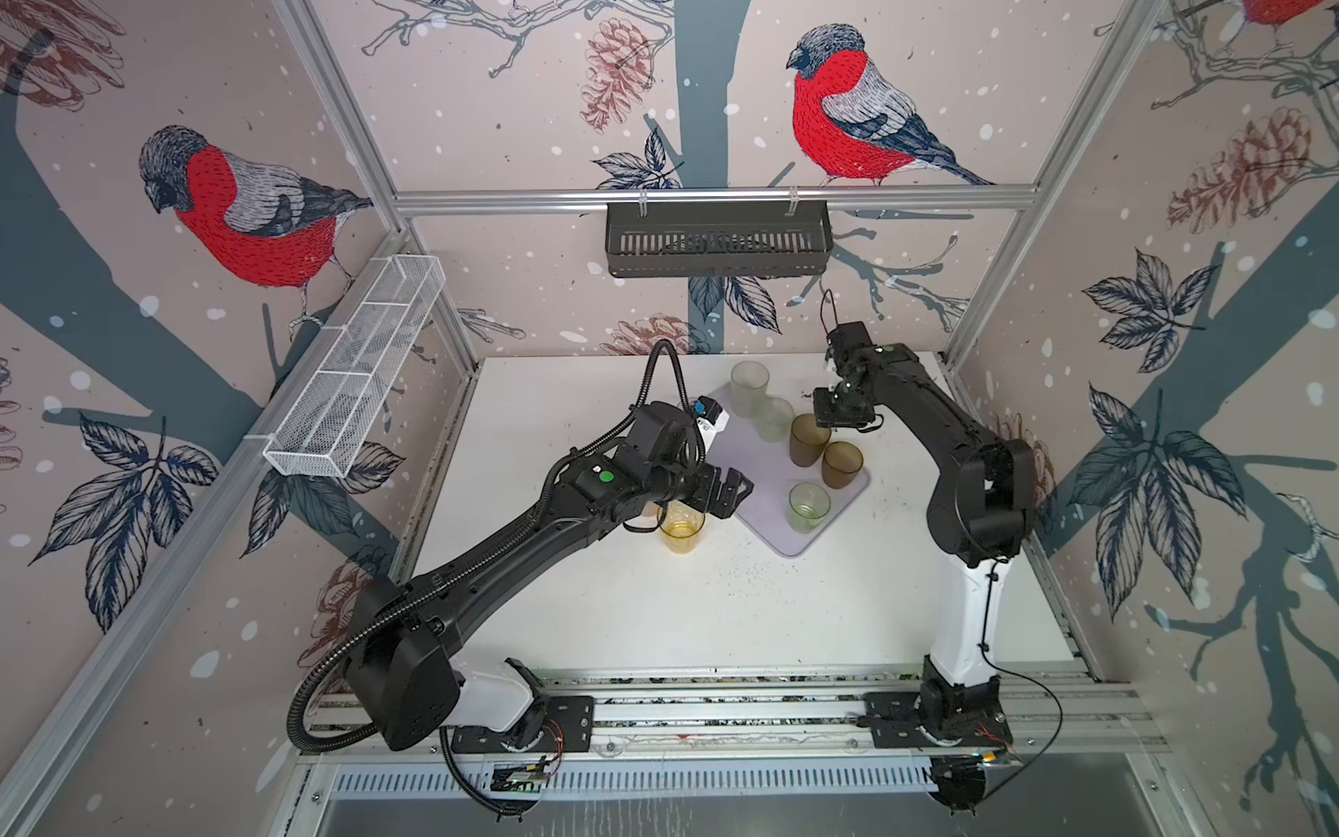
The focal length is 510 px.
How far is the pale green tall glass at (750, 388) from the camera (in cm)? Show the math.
Edge pixels: (750, 359), (750, 418)
Physical span ≈ 12.8 cm
Span in pixels = 418 − 359 = 59 px
Distance = focal length × physical span / span in pixels = 510 × 12.8 / 59 = 110.6 cm
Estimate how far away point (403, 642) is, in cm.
40.0
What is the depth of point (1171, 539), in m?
0.695
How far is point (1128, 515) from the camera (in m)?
0.763
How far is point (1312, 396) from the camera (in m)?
0.528
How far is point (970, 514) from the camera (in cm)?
55.1
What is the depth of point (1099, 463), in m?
0.815
